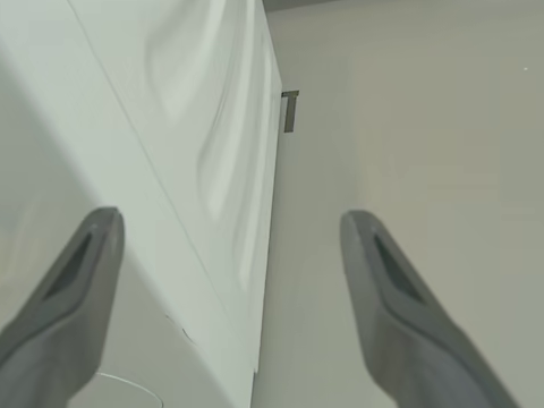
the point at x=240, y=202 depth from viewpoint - 18.5 in
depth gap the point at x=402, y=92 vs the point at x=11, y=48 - 19.8 in
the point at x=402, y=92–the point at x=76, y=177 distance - 20.9 in
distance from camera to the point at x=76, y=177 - 8.8 in
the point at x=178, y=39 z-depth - 13.5 in
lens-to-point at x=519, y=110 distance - 24.7 in
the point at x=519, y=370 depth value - 17.6 in
